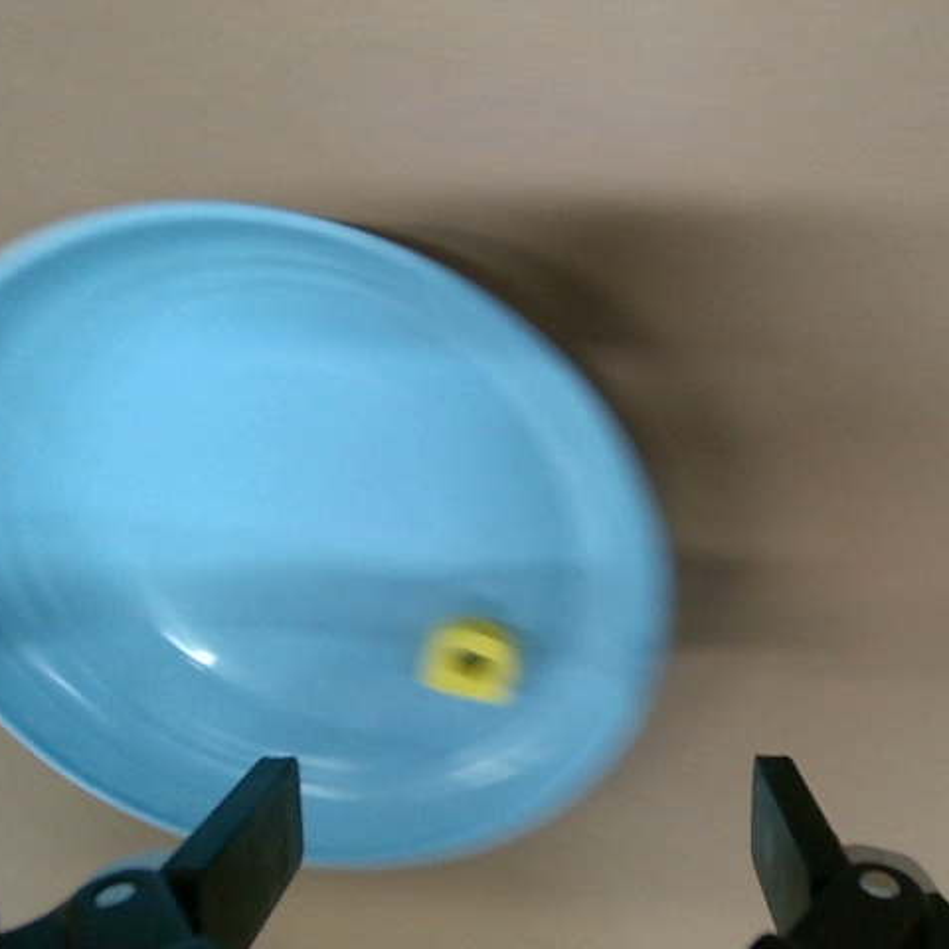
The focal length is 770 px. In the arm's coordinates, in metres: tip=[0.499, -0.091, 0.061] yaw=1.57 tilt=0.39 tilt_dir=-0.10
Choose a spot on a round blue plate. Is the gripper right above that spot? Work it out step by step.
Round blue plate: at (174, 497)
Spot straight below the gripper: (548, 606)
Gap right in the image ≈ -0.102 m
Gap up in the image ≈ 0.033 m
Image right, in the arm's axes = (cos(yaw), sin(yaw)) = (cos(1.57), sin(1.57)) = (0.001, 1.000)
Image up, in the arm's axes = (-sin(yaw), cos(yaw)) = (-1.000, 0.001)
Move = gap right × image right + gap up × image up = -0.102 × (0.001, 1.000) + 0.033 × (-1.000, 0.001) = (-0.033, -0.102) m
Target = tip + move = (0.499, -0.091) + (-0.033, -0.102) = (0.466, -0.193) m
Distance to move = √((-0.033)² + (-0.102)²) = 0.107 m
Lined up (within 0.02 m)? 0.107 ≥ 0.02, so no
